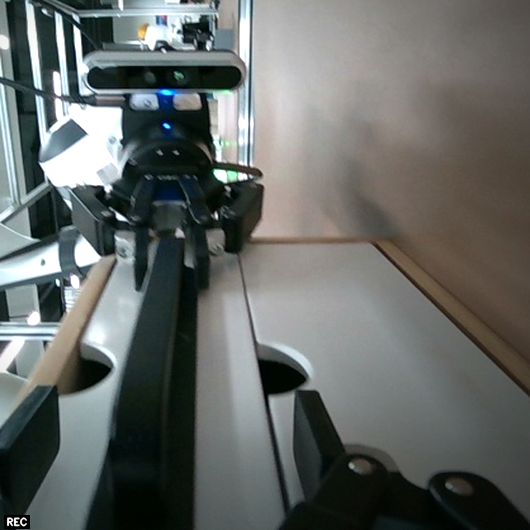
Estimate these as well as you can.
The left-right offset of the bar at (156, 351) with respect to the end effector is 0.3 inches left.
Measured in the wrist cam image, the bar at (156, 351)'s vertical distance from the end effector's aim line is 0.7 inches up.
